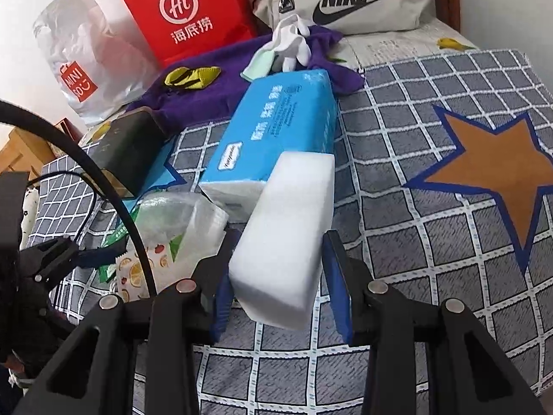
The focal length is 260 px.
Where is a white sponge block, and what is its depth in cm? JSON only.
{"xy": [276, 264], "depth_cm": 8.9}
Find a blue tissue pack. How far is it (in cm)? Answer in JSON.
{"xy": [283, 112], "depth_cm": 21.8}
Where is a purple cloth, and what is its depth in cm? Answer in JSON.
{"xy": [179, 110], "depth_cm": 34.6}
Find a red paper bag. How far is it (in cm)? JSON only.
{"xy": [188, 2], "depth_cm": 42.1}
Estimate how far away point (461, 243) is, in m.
0.15
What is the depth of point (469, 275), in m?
0.14
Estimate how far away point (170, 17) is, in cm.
44.1
